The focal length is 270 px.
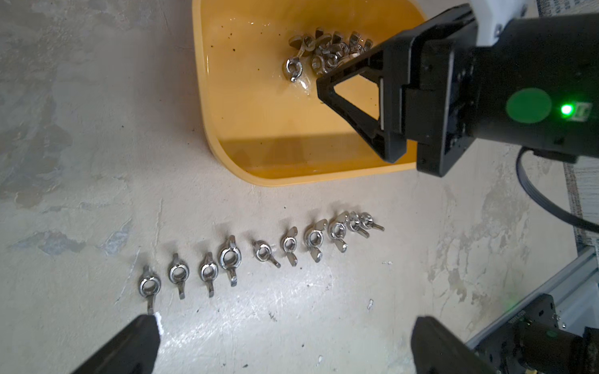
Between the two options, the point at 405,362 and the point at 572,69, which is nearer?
the point at 572,69

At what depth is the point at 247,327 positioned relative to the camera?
9.87 inches

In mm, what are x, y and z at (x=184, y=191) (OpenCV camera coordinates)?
(-99, 3, 229)

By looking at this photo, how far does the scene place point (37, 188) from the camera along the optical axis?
0.605 feet

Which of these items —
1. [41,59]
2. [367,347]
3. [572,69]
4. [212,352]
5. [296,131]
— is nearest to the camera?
[572,69]

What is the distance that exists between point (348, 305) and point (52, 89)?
32.2cm

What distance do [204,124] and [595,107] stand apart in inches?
7.59

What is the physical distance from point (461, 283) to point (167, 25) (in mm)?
459

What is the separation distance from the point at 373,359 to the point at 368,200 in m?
0.17

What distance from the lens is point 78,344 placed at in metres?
0.19

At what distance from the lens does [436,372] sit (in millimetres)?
89

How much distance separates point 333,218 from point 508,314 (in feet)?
1.17

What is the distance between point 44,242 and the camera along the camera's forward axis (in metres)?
0.18

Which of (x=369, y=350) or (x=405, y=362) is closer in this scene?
(x=369, y=350)

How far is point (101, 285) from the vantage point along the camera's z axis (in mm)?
200

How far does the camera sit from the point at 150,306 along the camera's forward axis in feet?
0.67

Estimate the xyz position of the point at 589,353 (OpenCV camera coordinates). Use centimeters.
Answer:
(37.7, 20.2, 37.4)

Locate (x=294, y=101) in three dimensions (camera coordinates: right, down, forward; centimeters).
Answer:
(-0.6, -8.3, 27.6)

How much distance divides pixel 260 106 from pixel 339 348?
250 millimetres

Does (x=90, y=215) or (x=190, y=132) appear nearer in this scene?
(x=90, y=215)

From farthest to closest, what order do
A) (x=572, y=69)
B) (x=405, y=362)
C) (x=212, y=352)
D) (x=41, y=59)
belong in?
(x=405, y=362)
(x=212, y=352)
(x=41, y=59)
(x=572, y=69)

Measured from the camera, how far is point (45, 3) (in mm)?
189

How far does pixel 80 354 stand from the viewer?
192 millimetres
